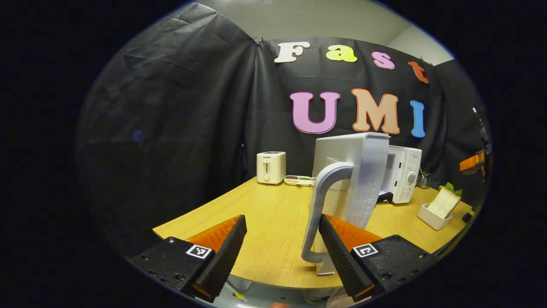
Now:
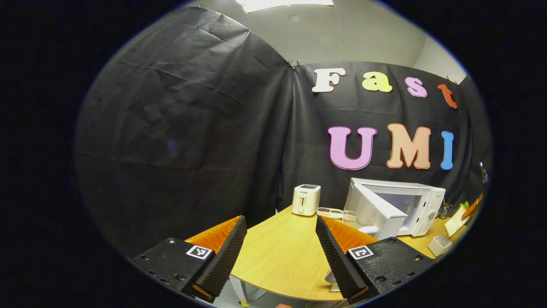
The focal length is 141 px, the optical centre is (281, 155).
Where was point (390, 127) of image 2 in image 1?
[354, 91]
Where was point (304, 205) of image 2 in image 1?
[269, 172]
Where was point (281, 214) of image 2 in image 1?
[246, 184]
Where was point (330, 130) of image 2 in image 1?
[292, 96]
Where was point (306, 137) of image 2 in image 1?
[267, 105]
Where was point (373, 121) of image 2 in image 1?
[337, 87]
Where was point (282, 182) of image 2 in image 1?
[245, 152]
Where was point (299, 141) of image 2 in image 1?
[260, 110]
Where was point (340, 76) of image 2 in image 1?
[304, 48]
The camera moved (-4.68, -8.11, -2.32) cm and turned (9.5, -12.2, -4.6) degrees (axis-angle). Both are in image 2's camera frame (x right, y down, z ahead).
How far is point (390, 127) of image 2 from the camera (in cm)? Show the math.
Match in image 1: (354, 91)
Lens distortion: too large to triangulate
Depth ≈ 65.3 cm
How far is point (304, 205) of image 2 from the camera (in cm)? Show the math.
Match in image 1: (269, 172)
Lens distortion: too large to triangulate
Depth ≈ 64.4 cm
